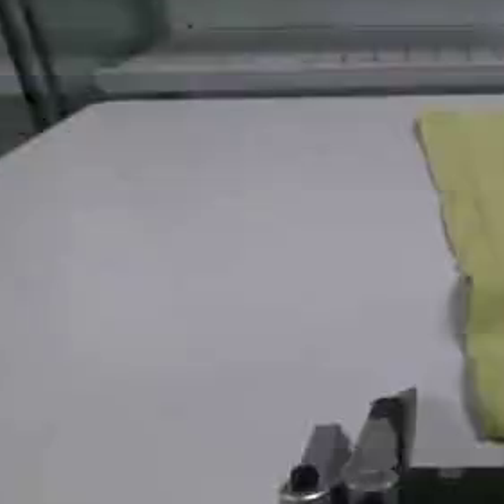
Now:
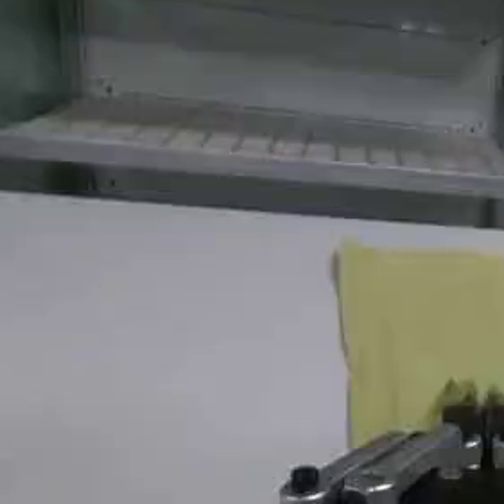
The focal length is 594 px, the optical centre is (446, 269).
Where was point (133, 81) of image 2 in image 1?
[211, 16]
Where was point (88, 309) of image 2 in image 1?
[223, 174]
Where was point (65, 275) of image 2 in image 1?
[198, 154]
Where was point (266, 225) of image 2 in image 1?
[355, 107]
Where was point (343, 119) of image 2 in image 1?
[409, 27]
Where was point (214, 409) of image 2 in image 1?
[339, 228]
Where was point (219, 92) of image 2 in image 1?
[290, 16]
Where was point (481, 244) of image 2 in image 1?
out of view
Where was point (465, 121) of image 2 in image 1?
out of view
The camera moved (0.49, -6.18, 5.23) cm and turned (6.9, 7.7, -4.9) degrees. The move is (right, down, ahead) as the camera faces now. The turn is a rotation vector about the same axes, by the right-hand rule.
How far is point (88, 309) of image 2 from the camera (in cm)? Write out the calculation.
In image 1: (223, 174)
Lens distortion: small
Corrected for the turn = (223, 174) rotated by (-6.9, -7.7, 4.9) degrees = (137, 220)
Disparity in y = 220 - 309 = -89 px
Pixels from centre = 220 - 269 = -49 px
Depth = (focal length * move down - pixels from centre * move ahead) / disparity = (594 * (-6.18) - (-49) * 5.23) / (-89) = (-3670.92 - (-256.27)) / (-89) = -3414.65 / (-89) = 38.4 cm
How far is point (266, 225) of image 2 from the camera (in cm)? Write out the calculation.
In image 1: (355, 107)
Lens distortion: small
Corrected for the turn = (355, 107) rotated by (-6.9, -7.7, 4.9) degrees = (286, 168)
Disparity in y = 168 - 225 = -57 px
Pixels from centre = 168 - 269 = -101 px
Depth = (focal length * move down - pixels from centre * move ahead) / disparity = (594 * (-6.18) - (-101) * 5.23) / (-57) = (-3670.92 - (-528.23)) / (-57) = -3142.69 / (-57) = 55.1 cm
